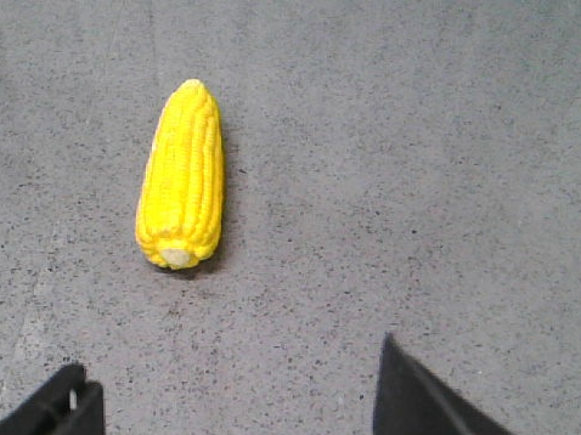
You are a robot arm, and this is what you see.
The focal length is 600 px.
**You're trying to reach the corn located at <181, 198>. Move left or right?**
Left.

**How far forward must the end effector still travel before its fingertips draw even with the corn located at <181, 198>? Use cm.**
23.9 cm.

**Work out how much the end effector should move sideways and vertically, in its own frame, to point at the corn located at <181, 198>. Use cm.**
3.0 cm left, 3.0 cm down.

